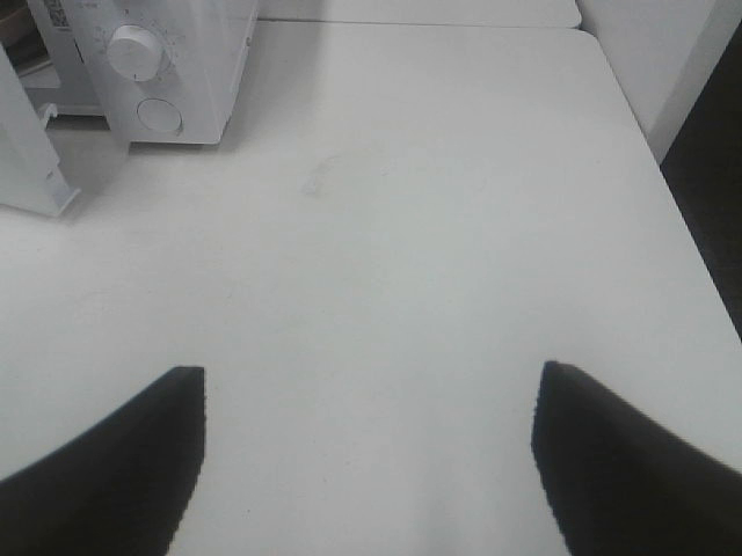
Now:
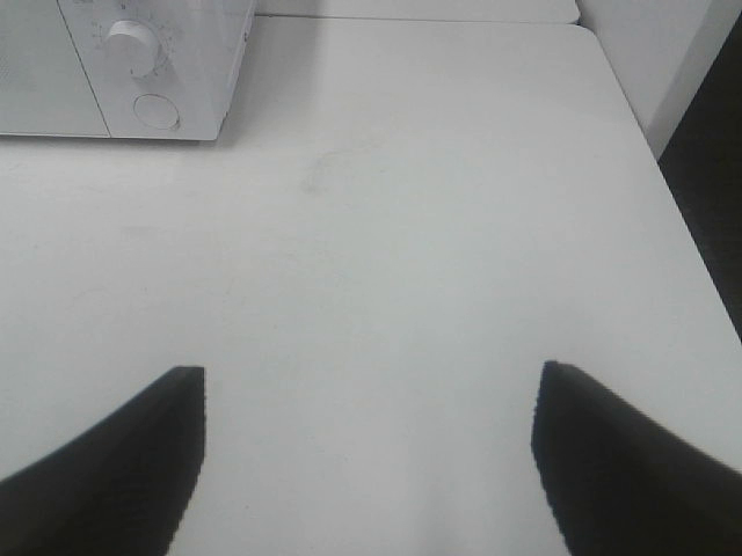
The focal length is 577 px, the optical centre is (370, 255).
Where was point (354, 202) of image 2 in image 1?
[355, 205]
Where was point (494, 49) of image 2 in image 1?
[495, 53]
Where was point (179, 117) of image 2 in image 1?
[182, 121]
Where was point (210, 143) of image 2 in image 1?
[213, 146]
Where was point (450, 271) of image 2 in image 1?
[451, 274]
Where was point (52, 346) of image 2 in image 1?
[55, 349]
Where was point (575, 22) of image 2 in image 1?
[577, 27]
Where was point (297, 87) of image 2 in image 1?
[299, 91]
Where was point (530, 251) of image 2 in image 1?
[531, 255]
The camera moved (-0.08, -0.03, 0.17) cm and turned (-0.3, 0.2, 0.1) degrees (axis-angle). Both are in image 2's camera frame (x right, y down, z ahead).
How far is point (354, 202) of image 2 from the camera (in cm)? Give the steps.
In image 1: (355, 205)
Lens distortion: small
With the camera's turn undone = (355, 205) rotated by (0.3, -0.2, -0.1) degrees = (353, 202)
Shift in x = 353 − 354 = -1 px, too small to triangulate
Estimated depth ≈ 49.2 cm
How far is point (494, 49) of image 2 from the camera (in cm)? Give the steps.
In image 1: (495, 53)
Lens distortion: small
With the camera's turn undone = (495, 53) rotated by (0.3, -0.2, -0.1) degrees = (493, 50)
Shift in x = 493 − 494 = -1 px, too small to triangulate
Estimated depth ≈ 65.0 cm
